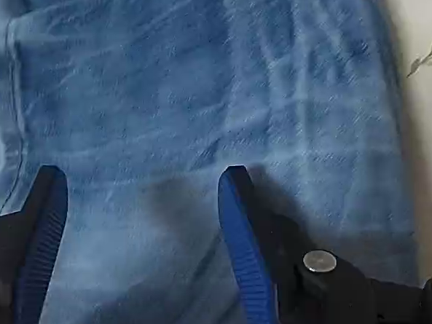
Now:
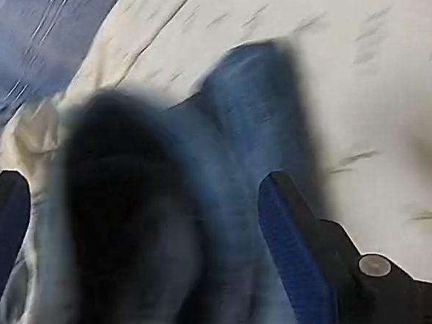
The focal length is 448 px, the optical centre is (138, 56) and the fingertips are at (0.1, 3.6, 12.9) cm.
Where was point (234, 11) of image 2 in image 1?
out of view
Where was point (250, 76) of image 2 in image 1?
out of view
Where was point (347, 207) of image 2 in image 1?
[431, 107]
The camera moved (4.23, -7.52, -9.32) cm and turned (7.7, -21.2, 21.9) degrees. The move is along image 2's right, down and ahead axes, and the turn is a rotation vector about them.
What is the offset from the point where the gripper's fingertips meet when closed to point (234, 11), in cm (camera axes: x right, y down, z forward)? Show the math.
Match in image 1: out of view, so can't triangulate
Depth ~ 30.3 cm
Right of the camera ~ 6.7 cm
Down from the camera ~ -3.1 cm
Offset = (right, down, depth) - fingertips = (6.7, -3.1, 30.3) - (0.1, 3.6, 12.9) = (6.6, -6.7, 17.4) cm
Between the fingers? no
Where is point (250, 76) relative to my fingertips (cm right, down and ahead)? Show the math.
Match in image 1: out of view, so can't triangulate
Depth ~ 21.2 cm
Right of the camera ~ 5.5 cm
Down from the camera ~ 1.0 cm
Offset = (right, down, depth) - fingertips = (5.5, 1.0, 21.2) - (0.1, 3.6, 12.9) = (5.4, -2.6, 8.3) cm
Between the fingers? no
